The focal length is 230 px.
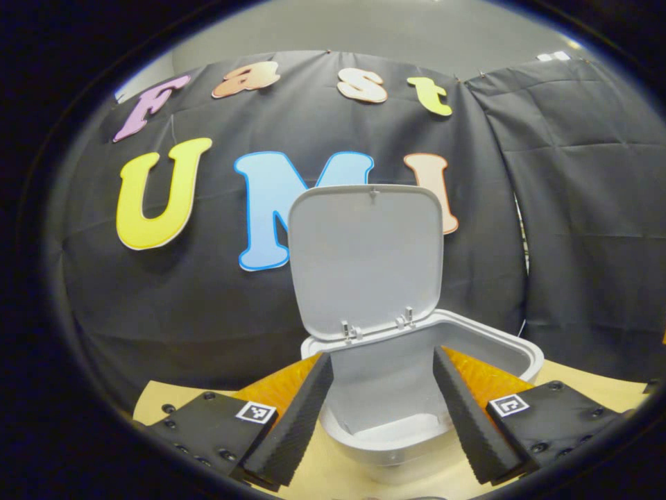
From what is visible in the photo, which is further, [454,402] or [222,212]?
[222,212]

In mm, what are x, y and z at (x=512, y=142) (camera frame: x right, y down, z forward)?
(507, -379, 420)

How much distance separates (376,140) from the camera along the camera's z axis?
0.594 meters

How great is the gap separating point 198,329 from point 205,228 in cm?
29.5

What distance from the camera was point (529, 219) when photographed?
426 mm

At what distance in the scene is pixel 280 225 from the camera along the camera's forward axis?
0.538 meters

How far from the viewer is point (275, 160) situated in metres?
0.528

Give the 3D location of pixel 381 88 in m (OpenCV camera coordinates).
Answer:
(0.135, -0.653, 0.576)

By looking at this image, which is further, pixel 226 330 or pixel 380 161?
pixel 380 161

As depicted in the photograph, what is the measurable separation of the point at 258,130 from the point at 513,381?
2.328 feet

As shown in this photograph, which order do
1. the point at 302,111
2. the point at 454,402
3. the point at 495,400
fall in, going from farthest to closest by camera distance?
1. the point at 302,111
2. the point at 454,402
3. the point at 495,400

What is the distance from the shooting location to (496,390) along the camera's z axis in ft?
0.199

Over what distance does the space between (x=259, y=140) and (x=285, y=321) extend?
1.789ft

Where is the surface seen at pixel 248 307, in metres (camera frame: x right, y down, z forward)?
(-0.218, 0.161, 0.517)

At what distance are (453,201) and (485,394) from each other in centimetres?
58.2

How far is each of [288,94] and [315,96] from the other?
0.279ft

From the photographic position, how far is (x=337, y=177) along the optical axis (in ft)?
1.869

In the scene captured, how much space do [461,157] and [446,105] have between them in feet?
0.721

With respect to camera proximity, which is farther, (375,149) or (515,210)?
(375,149)

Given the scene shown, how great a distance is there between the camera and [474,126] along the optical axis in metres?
0.465

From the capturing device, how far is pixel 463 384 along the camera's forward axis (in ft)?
0.246

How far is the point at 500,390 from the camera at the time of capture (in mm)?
59

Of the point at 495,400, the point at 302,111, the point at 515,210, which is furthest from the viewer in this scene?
the point at 302,111
